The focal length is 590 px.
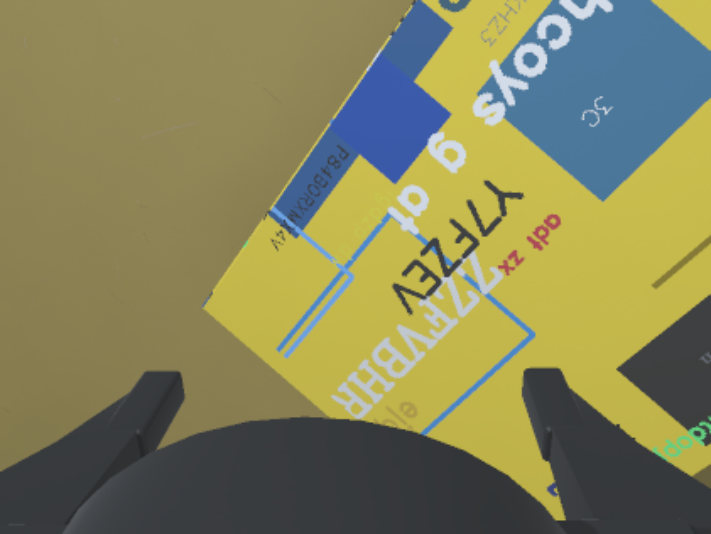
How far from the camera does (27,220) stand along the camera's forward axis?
0.28 meters

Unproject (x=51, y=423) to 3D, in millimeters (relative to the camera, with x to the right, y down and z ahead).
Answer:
(-159, 81, 329)

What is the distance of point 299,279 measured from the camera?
200 mm

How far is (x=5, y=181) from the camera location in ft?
0.90

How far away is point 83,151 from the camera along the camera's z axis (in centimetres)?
25.2

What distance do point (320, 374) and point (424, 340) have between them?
4.3 cm

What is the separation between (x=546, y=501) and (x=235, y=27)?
0.641 feet

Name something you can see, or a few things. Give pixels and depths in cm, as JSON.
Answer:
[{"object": "box", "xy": [617, 164], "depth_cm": 15.0}]

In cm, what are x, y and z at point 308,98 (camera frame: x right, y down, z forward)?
(-1.7, -6.0, 20.7)

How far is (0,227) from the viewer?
28.6cm

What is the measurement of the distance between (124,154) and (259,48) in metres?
0.08

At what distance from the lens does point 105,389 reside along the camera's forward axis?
303mm

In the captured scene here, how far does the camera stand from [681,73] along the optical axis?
0.446 feet

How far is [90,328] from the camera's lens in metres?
0.29
